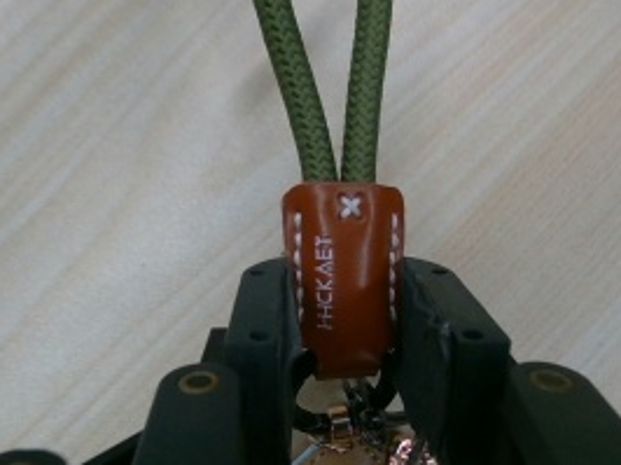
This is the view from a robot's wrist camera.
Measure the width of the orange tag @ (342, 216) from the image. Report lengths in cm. 1.9 cm
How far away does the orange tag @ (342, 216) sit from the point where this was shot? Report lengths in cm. 8.9 cm
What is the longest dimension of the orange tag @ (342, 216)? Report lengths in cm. 3.5 cm
